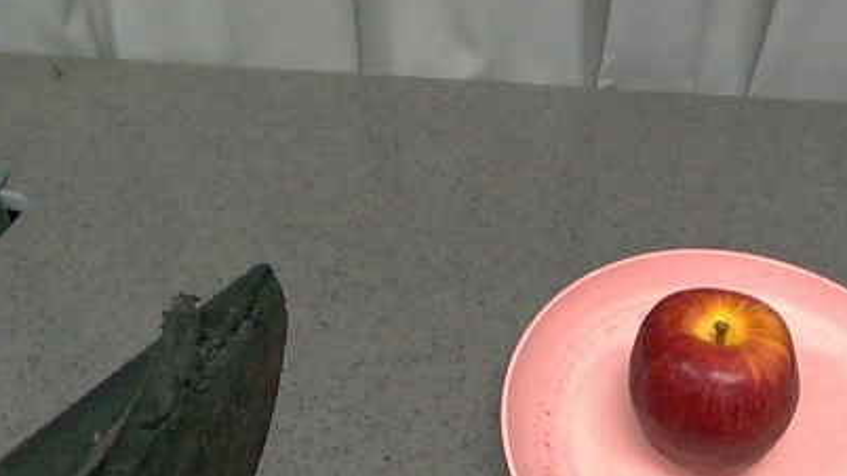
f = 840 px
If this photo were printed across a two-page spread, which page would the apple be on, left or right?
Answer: right
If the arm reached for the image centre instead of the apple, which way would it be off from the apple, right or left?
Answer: left
